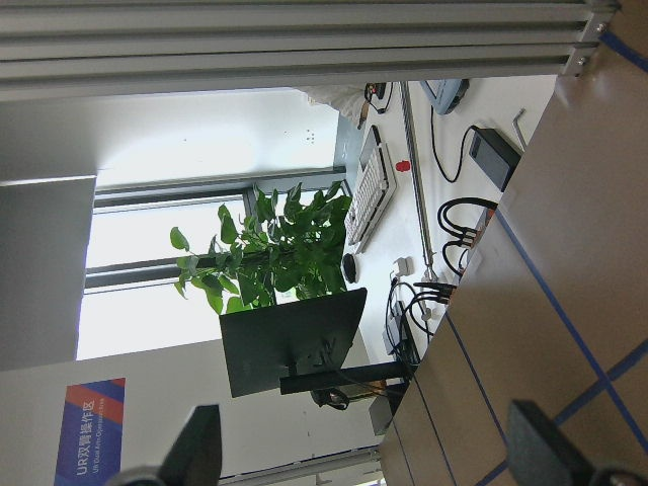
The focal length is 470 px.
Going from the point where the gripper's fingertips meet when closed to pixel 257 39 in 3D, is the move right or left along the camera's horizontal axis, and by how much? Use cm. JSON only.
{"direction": "left", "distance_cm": 6.2}

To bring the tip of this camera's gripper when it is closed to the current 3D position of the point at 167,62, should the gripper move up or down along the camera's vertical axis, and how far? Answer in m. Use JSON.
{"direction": "up", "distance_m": 0.188}

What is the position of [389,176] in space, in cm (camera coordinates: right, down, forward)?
(15.2, -16.0, 113.5)

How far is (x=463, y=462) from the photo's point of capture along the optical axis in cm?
79.3

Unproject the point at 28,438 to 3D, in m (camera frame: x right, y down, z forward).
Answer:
(-1.446, 0.954, 2.273)

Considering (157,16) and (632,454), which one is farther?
(632,454)

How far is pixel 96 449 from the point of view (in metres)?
2.274

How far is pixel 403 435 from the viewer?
107.8cm

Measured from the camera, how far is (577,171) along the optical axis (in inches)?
18.20

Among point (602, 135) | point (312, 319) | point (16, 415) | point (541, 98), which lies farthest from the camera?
point (16, 415)

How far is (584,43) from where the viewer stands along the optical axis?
1.342 ft

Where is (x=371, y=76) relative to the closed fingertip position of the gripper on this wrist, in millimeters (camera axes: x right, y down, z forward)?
(25, -194, 224)

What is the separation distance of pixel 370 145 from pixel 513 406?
1.164 meters

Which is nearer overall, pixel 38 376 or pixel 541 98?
pixel 541 98

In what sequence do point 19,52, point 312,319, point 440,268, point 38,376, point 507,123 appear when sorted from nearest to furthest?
1. point 19,52
2. point 507,123
3. point 440,268
4. point 312,319
5. point 38,376

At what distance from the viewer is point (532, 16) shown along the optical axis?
379 millimetres

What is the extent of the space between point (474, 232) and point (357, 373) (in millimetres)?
563

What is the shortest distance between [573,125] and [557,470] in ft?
1.402

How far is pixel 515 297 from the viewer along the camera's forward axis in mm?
589

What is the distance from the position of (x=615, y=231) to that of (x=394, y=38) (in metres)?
0.265

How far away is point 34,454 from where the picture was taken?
2230 millimetres

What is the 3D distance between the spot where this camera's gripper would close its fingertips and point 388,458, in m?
1.181

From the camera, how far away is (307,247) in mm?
3046

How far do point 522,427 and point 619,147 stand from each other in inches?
14.55

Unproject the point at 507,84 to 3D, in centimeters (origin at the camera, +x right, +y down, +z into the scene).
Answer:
(25.9, -22.6, 67.2)

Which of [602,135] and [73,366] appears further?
[73,366]

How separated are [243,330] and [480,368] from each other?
503mm
